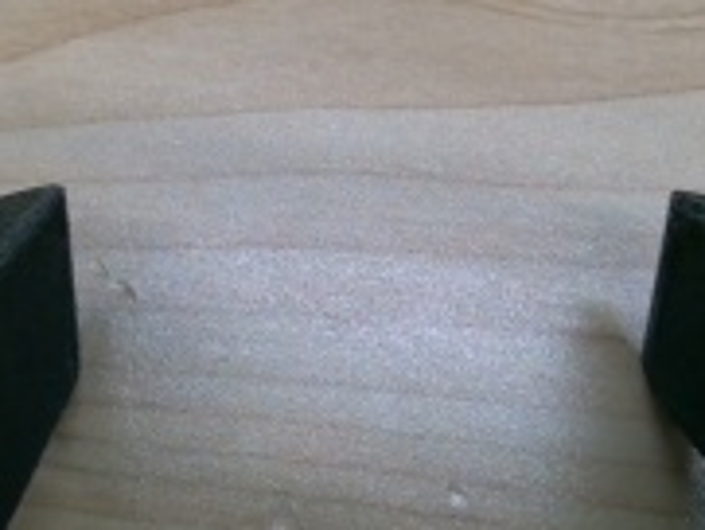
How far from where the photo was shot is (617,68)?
126 mm

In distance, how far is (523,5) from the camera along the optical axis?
0.130 metres

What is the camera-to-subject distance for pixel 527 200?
0.115 m

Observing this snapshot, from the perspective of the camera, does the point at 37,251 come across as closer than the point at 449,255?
Yes

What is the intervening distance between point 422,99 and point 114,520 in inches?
2.72

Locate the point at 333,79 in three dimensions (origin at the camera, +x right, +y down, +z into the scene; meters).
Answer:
(-0.003, -0.027, 0.122)

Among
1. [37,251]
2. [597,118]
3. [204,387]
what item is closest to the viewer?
[37,251]

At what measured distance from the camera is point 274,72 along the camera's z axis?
122 mm

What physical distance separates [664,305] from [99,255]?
6.7 centimetres

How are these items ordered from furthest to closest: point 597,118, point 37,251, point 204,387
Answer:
point 597,118, point 204,387, point 37,251

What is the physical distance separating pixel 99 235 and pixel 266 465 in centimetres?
3.7

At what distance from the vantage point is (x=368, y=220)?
113 mm

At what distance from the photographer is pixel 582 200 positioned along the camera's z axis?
115mm

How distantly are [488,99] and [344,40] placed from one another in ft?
0.075

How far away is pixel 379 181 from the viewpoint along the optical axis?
11.5 cm

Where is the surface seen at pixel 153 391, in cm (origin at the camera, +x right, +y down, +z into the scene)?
(-2.4, 1.5, 10.0)

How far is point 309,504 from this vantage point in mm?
96

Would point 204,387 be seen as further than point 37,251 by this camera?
Yes

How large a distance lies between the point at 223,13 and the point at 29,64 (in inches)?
1.17

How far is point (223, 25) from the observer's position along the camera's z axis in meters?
0.125

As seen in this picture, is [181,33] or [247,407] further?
[181,33]

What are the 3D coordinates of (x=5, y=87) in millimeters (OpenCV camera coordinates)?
(-50, -26, 118)

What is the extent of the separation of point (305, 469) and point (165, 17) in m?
0.071
